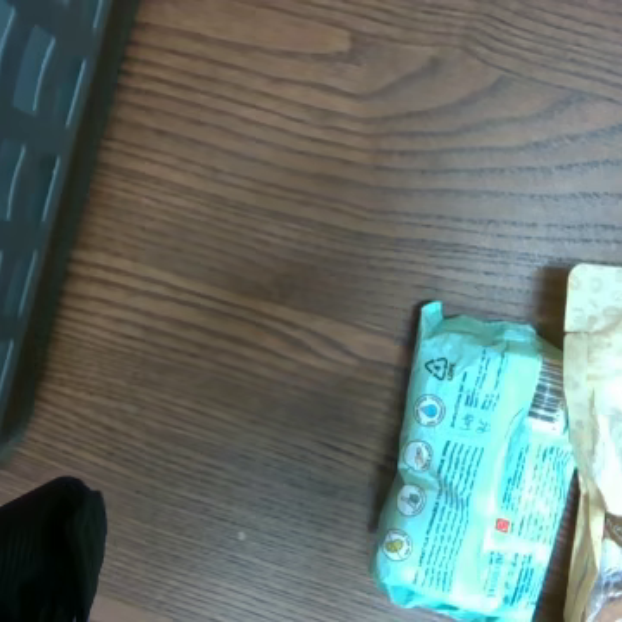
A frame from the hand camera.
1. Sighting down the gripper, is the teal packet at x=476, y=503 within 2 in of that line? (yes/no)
No
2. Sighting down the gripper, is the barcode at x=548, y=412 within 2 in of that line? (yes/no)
No
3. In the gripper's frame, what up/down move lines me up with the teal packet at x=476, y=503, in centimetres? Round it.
down by 10
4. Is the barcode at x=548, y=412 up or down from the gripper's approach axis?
down
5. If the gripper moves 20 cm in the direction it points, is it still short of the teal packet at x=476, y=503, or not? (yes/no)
No
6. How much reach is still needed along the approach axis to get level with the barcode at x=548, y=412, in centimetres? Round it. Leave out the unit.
12
